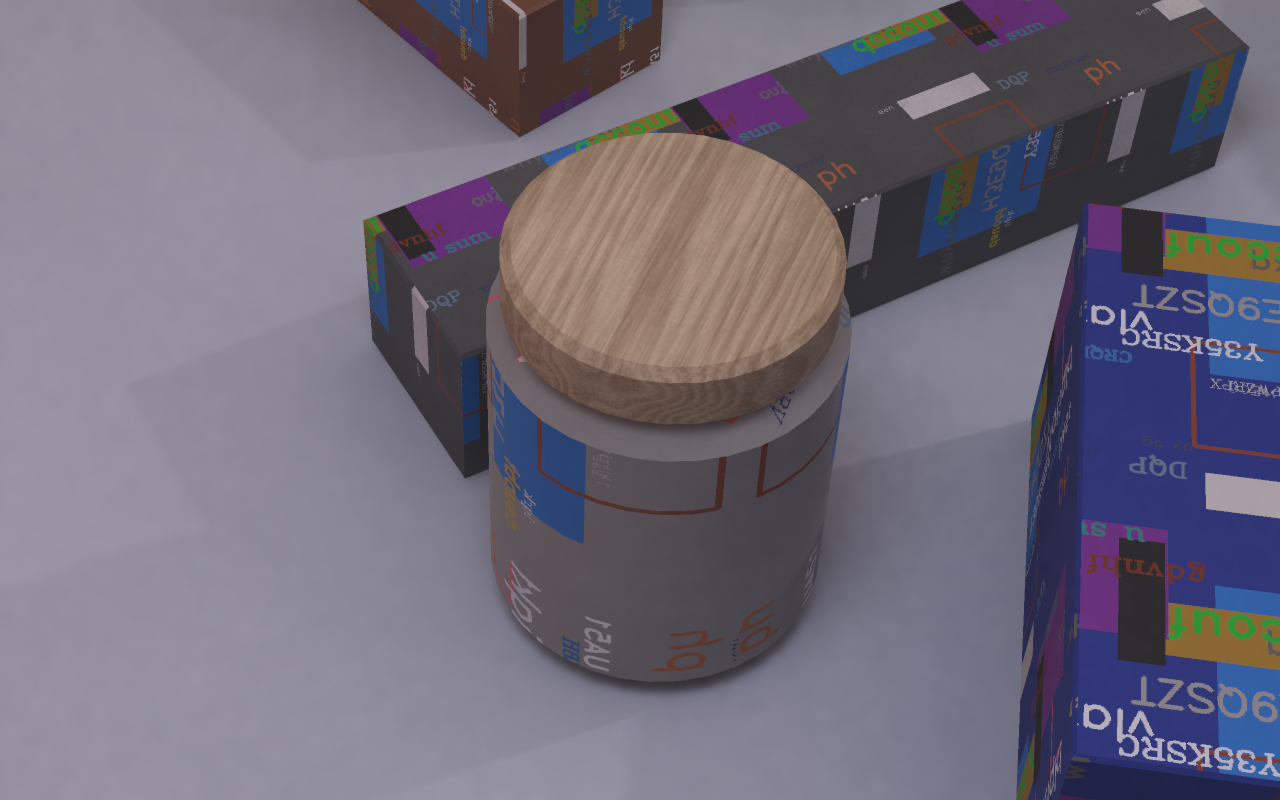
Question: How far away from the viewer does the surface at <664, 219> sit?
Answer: 0.436 meters

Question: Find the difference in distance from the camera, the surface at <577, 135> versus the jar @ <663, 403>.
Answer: 0.172 meters

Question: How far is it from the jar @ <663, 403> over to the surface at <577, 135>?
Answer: 0.185 meters

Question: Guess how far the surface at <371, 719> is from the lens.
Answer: 0.476 meters

